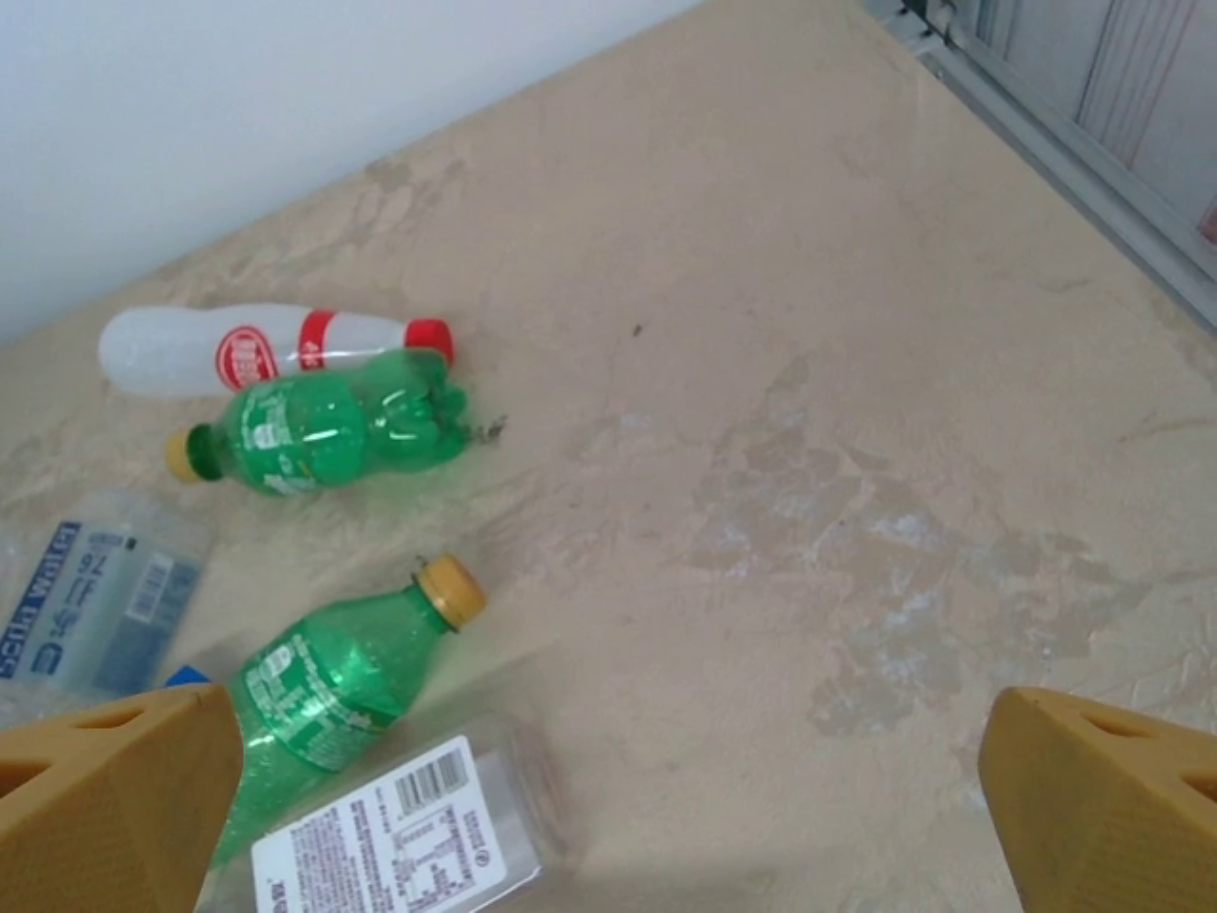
<question>I need the yellow cap @ (445,581) at the white bottle @ (158,350). Do I move it left or right in the picture?</question>
<answer>left</answer>
<question>i want the yellow cap @ (445,581) where the green bottle @ (331,683) is. how far left/right, up/down and forward/back in camera terms?</question>
<answer>38 mm left, 35 mm down, 25 mm back</answer>
<question>Which way, closer to the camera or farther from it, must the red cap @ (424,333) be carried to arrive at the white label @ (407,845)?</question>
<answer>closer</answer>
